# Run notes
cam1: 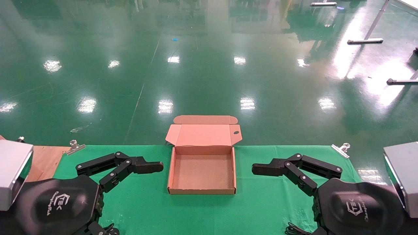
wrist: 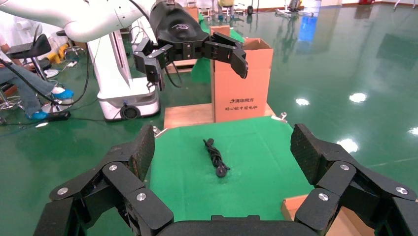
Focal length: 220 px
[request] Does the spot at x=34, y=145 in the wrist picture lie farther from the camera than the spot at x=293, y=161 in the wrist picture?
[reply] Yep
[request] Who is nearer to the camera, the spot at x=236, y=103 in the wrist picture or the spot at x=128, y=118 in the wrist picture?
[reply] It's the spot at x=236, y=103 in the wrist picture.
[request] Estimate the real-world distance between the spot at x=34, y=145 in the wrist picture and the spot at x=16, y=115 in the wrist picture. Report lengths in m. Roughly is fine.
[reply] 0.8 meters
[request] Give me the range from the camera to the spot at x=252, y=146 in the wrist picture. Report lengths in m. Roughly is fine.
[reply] It's roughly 0.8 meters from the lens.
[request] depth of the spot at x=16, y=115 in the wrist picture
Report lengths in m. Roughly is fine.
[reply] I'd estimate 2.5 meters.
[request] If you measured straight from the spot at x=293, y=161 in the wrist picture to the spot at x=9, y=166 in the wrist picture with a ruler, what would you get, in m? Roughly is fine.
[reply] Straight line: 2.3 meters.
